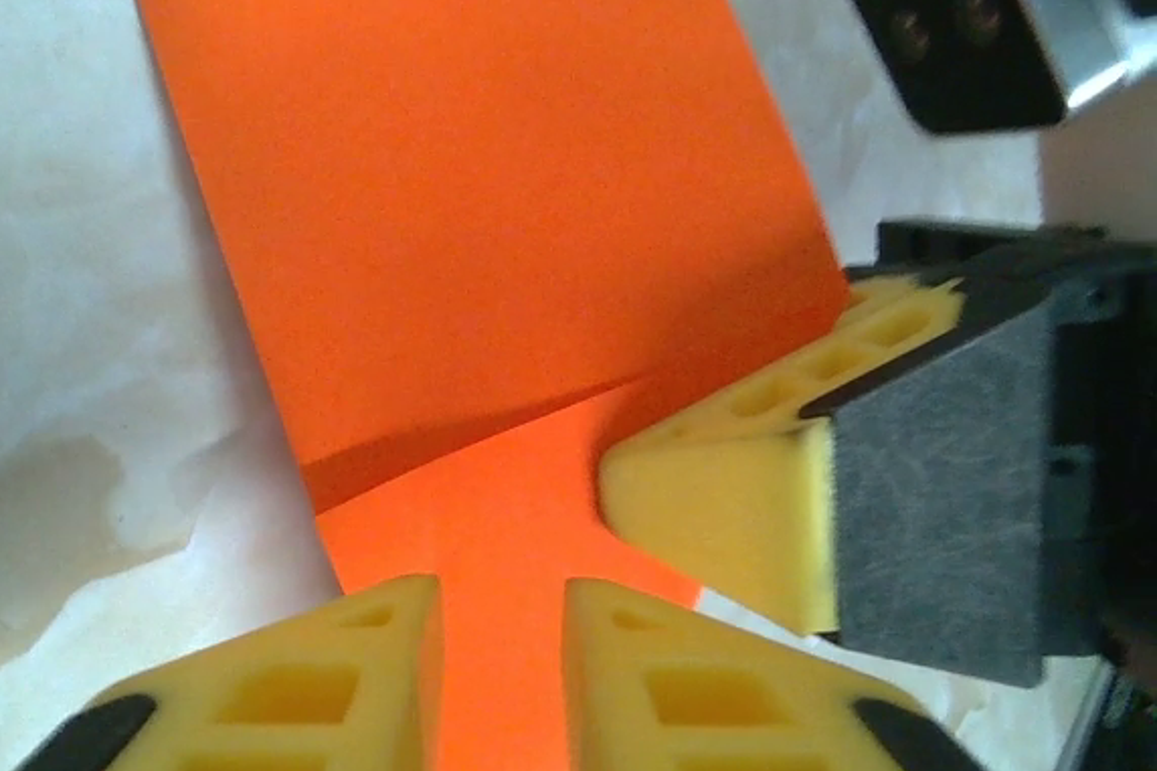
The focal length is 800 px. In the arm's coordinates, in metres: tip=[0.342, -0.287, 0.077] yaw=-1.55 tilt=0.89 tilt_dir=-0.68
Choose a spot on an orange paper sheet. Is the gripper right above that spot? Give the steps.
Orange paper sheet: at (506, 193)
Where the gripper would land: (283, 568)
Error right in the image ≈ 0.017 m
Error up in the image ≈ 0.063 m
Image right, in the arm's axes = (cos(yaw), sin(yaw)) = (cos(-1.55), sin(-1.55)) = (0.021, -1.000)
Image up, in the arm's axes = (-sin(yaw), cos(yaw)) = (1.000, 0.021)
Move = error right × image right + error up × image up = 0.017 × (0.021, -1.000) + 0.063 × (1.000, 0.021) = (0.063, -0.016) m
Goal = tip + move = (0.342, -0.287) + (0.063, -0.016) = (0.405, -0.303) m
Length of the move = √(0.063² + (-0.016)²) = 0.065 m
Lined up (within 0.02 m)? 0.065 ≥ 0.02, so no
